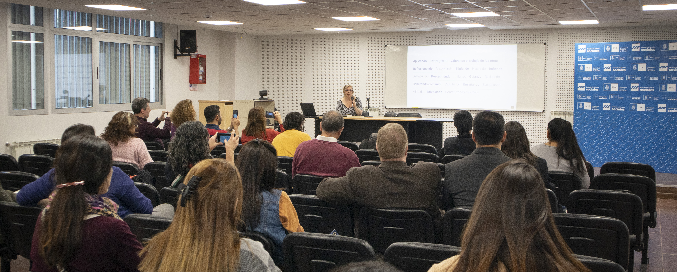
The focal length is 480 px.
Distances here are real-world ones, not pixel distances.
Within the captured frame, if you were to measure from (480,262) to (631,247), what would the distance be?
2.87m

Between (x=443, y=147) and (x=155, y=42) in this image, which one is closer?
(x=443, y=147)

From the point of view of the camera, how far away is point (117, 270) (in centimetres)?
181

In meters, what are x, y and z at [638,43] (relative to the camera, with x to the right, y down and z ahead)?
(5.48, -1.69, 8.79)

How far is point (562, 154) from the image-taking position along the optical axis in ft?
13.5

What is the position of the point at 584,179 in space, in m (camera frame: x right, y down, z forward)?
(2.07, 0.37, 4.05)

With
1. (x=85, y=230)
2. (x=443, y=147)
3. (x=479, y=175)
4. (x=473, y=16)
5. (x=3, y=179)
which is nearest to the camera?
(x=85, y=230)

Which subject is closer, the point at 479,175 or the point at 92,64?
the point at 479,175

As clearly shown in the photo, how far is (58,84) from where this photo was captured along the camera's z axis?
329 inches

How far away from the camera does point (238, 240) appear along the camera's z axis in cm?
153

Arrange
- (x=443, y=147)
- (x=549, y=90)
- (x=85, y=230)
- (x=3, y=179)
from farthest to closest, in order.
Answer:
(x=549, y=90) > (x=443, y=147) > (x=3, y=179) > (x=85, y=230)

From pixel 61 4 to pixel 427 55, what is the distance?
23.6ft

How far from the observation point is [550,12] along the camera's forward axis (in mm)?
7535

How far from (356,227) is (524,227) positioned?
1.87 m

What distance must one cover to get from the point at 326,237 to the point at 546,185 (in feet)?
7.42

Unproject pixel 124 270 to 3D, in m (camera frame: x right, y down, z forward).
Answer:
(-0.81, 0.51, 1.83)

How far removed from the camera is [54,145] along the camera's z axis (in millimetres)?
5418

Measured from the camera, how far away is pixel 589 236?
8.24ft

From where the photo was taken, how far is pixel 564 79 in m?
9.88

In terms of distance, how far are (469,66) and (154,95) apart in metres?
6.89

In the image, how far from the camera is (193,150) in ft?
10.9

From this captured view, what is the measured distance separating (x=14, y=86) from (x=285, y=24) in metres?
4.78

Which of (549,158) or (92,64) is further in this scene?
(92,64)
